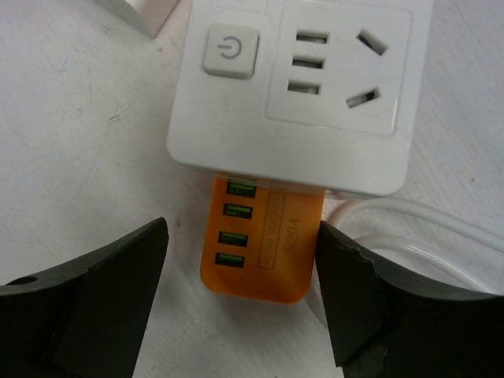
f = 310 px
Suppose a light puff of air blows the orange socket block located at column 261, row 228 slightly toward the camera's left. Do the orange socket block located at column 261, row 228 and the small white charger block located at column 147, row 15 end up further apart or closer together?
closer together
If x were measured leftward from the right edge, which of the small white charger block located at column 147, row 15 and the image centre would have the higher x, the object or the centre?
the object
